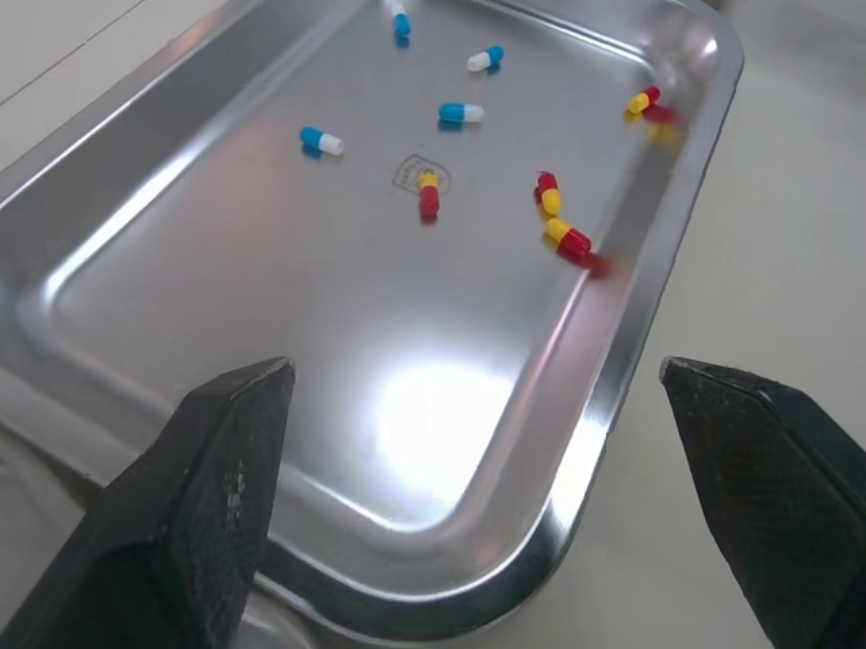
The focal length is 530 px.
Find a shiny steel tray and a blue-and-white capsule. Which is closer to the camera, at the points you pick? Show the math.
Shiny steel tray: at (179, 249), depth ≈ 19.8 cm
Blue-and-white capsule: at (458, 114), depth ≈ 23.5 cm
Depths: 19.8 < 23.5
Answer: shiny steel tray
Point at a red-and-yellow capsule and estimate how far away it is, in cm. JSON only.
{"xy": [548, 189], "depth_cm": 21.5}
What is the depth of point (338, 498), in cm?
15.9
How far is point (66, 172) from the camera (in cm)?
18.1
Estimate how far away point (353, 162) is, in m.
0.23
